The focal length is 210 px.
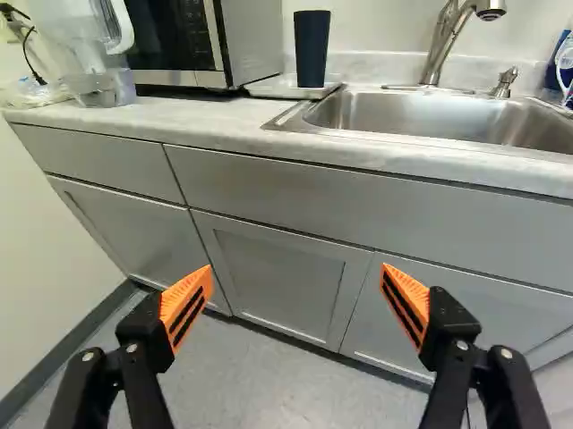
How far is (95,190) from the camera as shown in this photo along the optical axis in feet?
2.05

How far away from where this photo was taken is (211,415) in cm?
75.9

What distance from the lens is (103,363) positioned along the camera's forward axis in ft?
0.33

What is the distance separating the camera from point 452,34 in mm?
505

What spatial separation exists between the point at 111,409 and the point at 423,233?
1.20 m

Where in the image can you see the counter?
[207, 121]

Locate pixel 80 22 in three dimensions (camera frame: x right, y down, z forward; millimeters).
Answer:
(-443, -415, 412)

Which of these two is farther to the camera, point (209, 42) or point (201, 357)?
point (201, 357)

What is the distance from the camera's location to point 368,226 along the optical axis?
38.7cm

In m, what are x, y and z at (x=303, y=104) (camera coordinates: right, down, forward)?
(0.022, -0.285, 0.512)

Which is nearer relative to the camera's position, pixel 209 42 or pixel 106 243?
pixel 209 42

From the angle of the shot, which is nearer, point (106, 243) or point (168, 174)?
point (168, 174)

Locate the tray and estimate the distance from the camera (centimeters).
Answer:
[285, 88], 53.7 centimeters

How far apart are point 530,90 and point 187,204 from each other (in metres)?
1.04

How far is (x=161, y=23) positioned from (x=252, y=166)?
0.43m

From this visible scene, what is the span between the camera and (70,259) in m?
0.86

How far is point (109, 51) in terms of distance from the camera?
0.45 meters

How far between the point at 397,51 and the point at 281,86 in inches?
17.67

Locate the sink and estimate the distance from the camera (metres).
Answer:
(421, 111), 0.638 metres

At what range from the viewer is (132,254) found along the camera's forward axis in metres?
0.86
